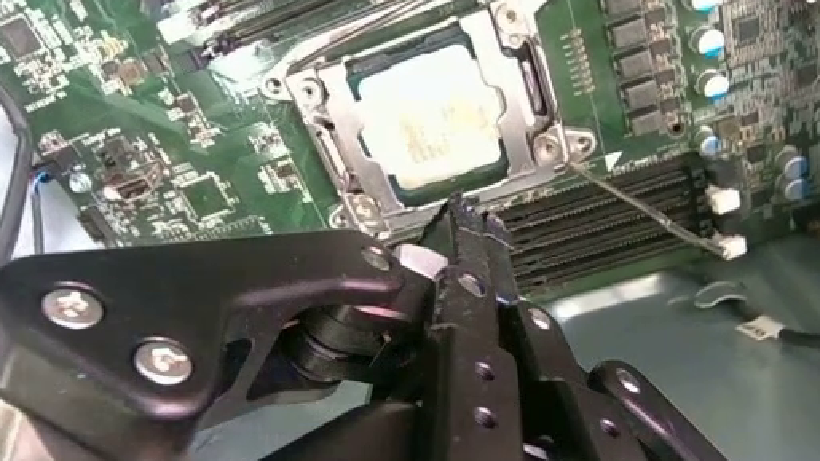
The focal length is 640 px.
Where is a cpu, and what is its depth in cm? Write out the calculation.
Pixel: (433, 120)
Edge pixels: (365, 143), (495, 95)
Size in pixels = √((495 − 365)² + (143 − 95)²) = 139 px
Physical size ≈ 4.7 cm
Depth = focal length × physical size / size in pixels = 640 × 4.7 / 139 = 21.6 cm
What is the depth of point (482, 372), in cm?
9.3
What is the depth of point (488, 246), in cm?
14.6
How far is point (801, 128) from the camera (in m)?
0.218
